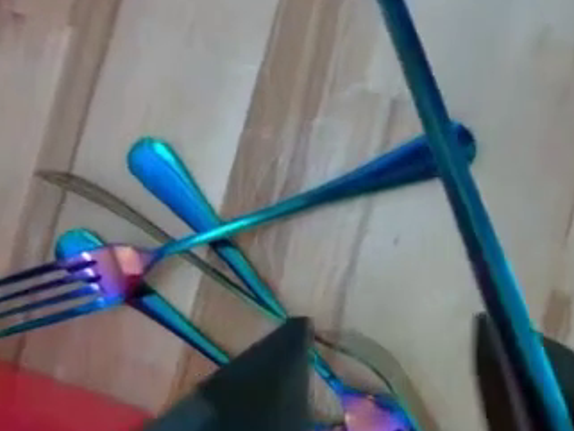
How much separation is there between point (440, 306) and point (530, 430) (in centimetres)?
14.3

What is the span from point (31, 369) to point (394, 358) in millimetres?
158

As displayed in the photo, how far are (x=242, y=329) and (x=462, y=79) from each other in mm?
132

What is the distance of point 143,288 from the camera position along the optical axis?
24.8cm

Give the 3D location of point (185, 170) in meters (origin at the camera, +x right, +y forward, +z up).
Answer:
(-0.041, 0.246, 0.018)

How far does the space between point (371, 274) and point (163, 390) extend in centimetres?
10.0

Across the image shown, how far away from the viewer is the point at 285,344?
0.087 meters

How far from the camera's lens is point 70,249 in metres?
0.257

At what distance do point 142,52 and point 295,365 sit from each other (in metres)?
0.206

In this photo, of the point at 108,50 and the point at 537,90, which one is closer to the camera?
the point at 537,90

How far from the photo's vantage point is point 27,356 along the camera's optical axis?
0.857 feet

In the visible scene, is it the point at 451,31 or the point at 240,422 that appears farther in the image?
the point at 451,31

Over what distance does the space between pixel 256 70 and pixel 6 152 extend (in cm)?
11.9

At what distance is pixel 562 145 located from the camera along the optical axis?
0.688 feet

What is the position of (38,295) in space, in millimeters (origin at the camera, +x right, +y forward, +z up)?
(-107, 261, -35)

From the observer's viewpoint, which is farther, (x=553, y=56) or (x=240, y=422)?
(x=553, y=56)

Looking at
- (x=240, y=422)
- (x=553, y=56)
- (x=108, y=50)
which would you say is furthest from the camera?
(x=108, y=50)

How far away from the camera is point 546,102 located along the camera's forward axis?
8.36 inches

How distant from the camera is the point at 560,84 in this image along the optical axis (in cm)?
21.1

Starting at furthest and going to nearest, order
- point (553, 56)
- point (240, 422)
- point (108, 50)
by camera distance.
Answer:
point (108, 50) > point (553, 56) > point (240, 422)

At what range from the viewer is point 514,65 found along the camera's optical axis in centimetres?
21.6

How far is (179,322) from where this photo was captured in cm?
24.3

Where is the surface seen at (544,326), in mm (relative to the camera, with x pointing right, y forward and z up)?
(97, 207, -42)
